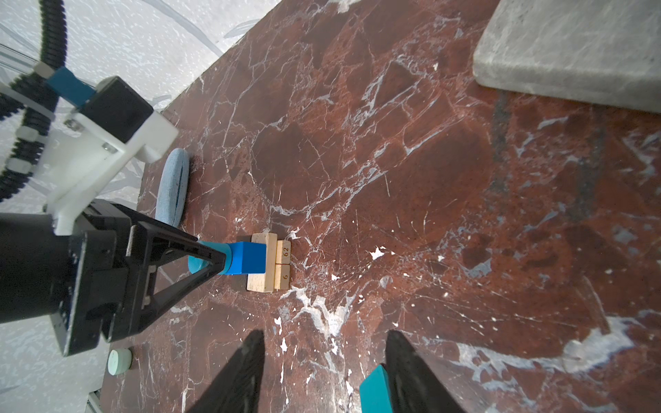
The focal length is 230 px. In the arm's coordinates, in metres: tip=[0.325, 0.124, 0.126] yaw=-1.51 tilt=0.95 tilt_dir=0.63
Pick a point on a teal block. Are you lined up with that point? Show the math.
Teal block: pixel (375, 390)
Where the gripper would land if lowered vertically: (410, 311)
Error right in the image ≈ -0.028 m
Error up in the image ≈ -0.053 m
Image right, in the arm's axes = (cos(yaw), sin(yaw)) = (cos(-1.51), sin(-1.51)) = (0.061, -0.998)
Image up, in the arm's axes = (-sin(yaw), cos(yaw)) = (0.998, 0.061)
Move = error right × image right + error up × image up = -0.028 × (0.061, -0.998) + (-0.053) × (0.998, 0.061) = (-0.055, 0.025) m
Target = tip + move = (0.325, 0.124) + (-0.055, 0.025) = (0.270, 0.149) m
Distance to move = √((-0.055)² + 0.025²) = 0.060 m
Lined up (within 0.02 m)? 0.060 ≥ 0.02, so no
